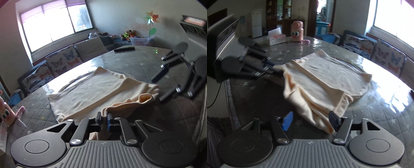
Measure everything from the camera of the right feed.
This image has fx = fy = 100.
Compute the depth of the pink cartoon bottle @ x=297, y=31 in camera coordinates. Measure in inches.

roughly 21.8 inches

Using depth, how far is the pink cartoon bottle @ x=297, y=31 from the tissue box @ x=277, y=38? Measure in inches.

roughly 5.6 inches

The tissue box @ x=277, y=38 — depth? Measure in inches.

roughly 21.0 inches

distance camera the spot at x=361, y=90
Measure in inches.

roughly 11.0 inches

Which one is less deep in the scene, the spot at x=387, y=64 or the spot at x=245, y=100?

the spot at x=245, y=100

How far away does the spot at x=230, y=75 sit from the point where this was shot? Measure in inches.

roughly 5.1 inches

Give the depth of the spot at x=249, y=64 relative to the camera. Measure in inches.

roughly 6.4 inches

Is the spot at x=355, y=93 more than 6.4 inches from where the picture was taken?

yes

